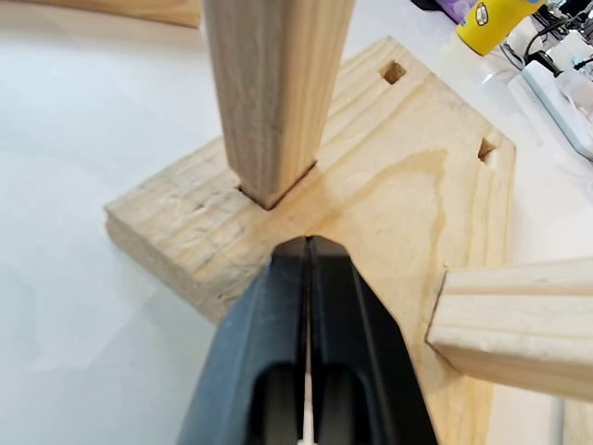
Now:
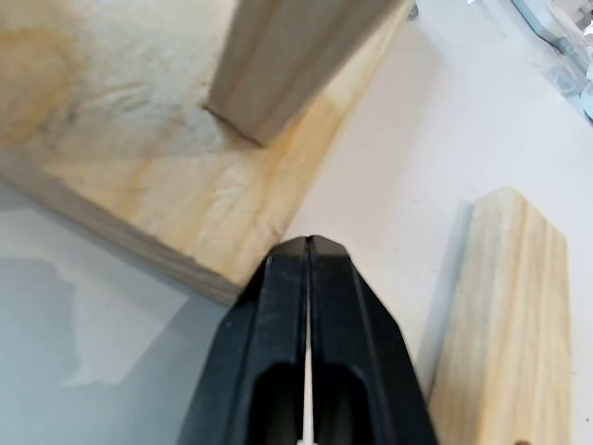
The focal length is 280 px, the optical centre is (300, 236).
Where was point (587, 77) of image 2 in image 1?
out of view
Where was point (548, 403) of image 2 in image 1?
out of view
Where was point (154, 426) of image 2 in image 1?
out of view
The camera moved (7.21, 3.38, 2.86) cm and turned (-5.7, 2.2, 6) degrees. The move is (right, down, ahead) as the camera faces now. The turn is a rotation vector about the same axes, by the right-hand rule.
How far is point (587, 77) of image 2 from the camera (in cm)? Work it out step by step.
Match in image 1: out of view, so can't triangulate
Depth ≈ 39.5 cm
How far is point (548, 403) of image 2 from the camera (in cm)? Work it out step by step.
Match in image 1: out of view, so can't triangulate
Depth ≈ 9.7 cm
